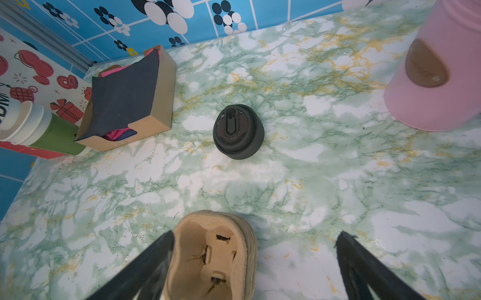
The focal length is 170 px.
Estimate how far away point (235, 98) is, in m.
0.36
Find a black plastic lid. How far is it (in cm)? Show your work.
Pixel: (238, 126)
Endpoints: (225, 154), (252, 109)
Size in pixels = √((252 − 225)² + (154 − 109)²) = 52 px
Physical size ≈ 8.6 cm
Distance from the camera = focal length × physical size ÷ size in pixels = 170 × 8.6 ÷ 52 = 28.1 cm
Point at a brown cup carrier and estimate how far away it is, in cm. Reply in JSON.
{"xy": [214, 256], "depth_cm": 22.3}
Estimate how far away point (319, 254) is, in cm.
22.1
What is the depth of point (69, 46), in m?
0.59
